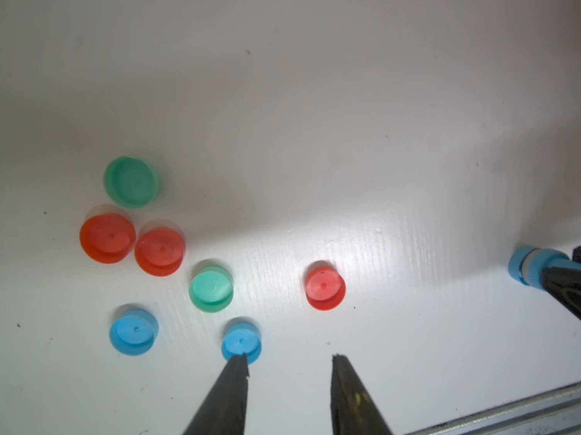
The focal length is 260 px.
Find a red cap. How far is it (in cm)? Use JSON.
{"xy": [108, 231], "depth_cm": 14.7}
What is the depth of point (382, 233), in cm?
16.9
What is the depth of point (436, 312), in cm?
18.8
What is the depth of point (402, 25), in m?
0.142
